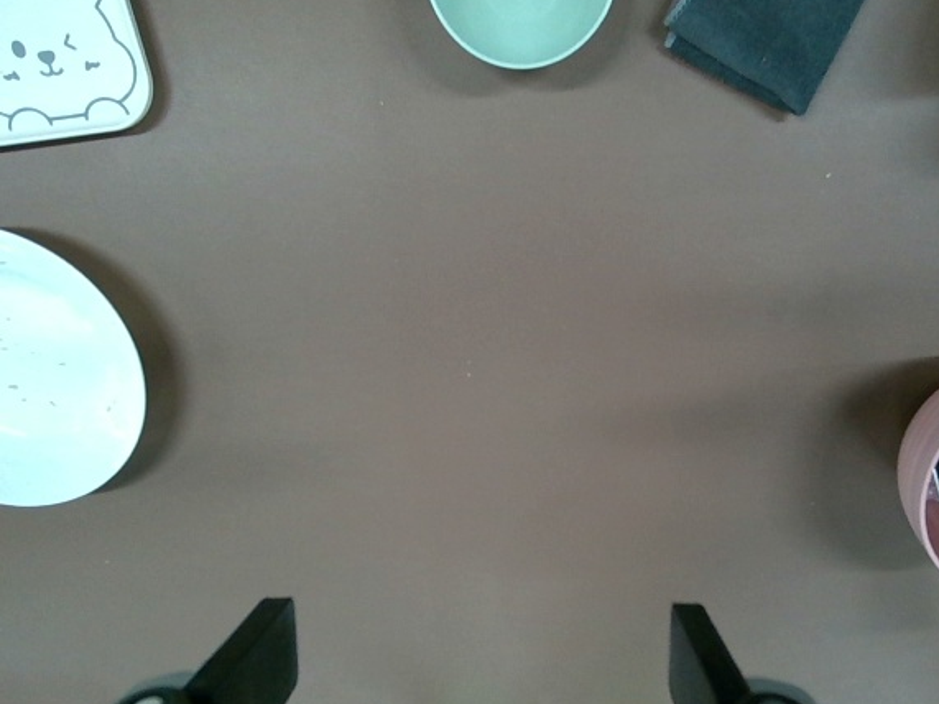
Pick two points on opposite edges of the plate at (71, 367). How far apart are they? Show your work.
Physical size ≈ 18.8 cm
Opposite edges: (73, 267), (73, 499)
Size in the image = 499 - 267 = 232 px
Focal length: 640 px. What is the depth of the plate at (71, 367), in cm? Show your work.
Distance from the camera = focal length × physical size / size in the image = 640 × 18.8 / 232 = 51.9 cm
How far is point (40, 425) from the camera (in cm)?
52.3
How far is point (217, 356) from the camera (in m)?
0.513
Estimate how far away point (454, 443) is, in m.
0.539
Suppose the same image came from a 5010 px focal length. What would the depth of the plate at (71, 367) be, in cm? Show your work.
Distance from the camera = focal length × physical size / size in the image = 5010 × 18.8 / 232 = 406.0 cm
